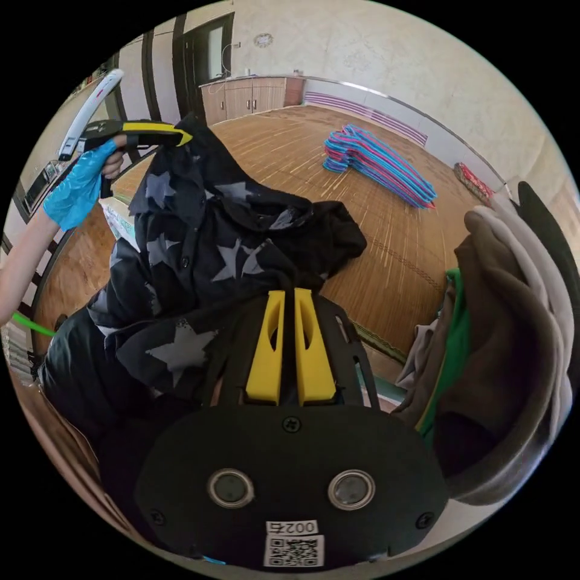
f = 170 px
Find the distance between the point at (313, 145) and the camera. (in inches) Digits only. 30.4
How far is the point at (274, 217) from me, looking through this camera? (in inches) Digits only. 14.5
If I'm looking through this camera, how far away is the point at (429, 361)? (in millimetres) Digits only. 251
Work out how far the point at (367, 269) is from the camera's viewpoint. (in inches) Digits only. 17.2
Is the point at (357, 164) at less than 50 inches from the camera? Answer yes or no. Yes.
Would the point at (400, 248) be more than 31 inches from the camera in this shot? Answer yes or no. No.
